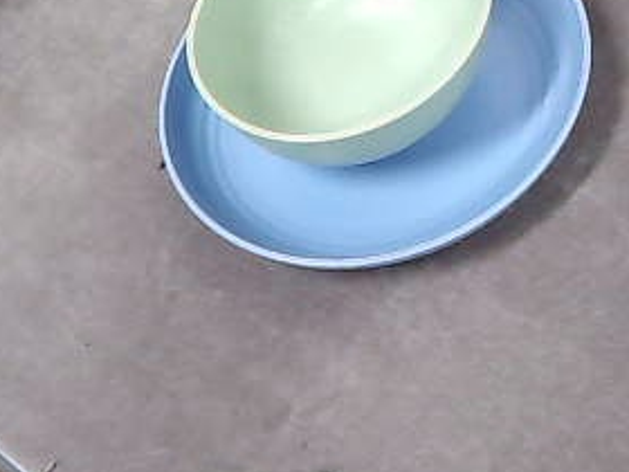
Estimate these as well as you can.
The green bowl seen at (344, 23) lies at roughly 0.49 meters from the camera.
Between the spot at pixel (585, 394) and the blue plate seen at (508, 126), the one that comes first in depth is the spot at pixel (585, 394).
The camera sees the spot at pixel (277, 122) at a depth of 0.47 meters.
